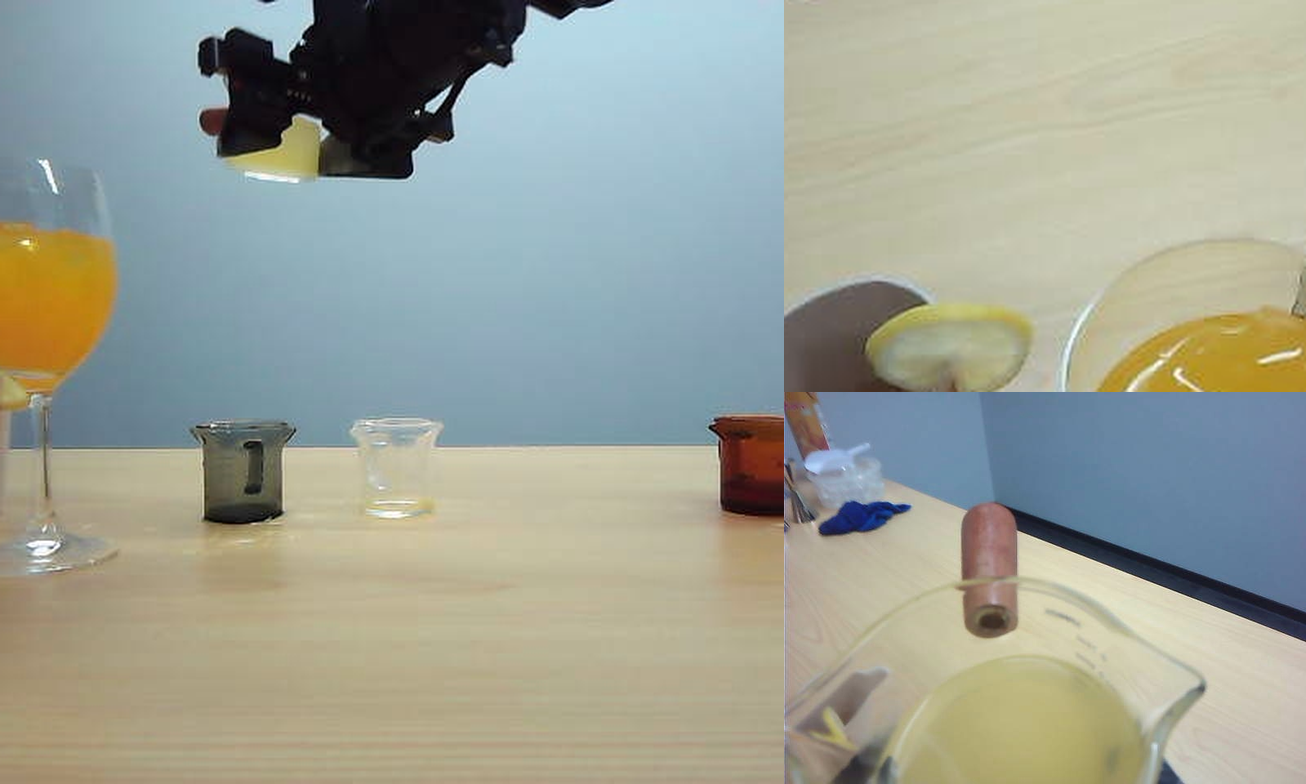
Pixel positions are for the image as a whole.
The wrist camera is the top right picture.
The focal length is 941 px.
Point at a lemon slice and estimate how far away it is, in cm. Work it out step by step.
Pixel: (947, 347)
Endpoints: (866, 352), (1030, 352)
Apparent size = 1030 - 866 = 164 px
Physical size ≈ 5.4 cm
Distance = focal length · physical size / apparent size = 941 · 5.4 / 164 = 31.0 cm
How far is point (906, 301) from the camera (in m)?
0.35
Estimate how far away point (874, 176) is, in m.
0.54
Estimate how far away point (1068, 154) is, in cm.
52.8
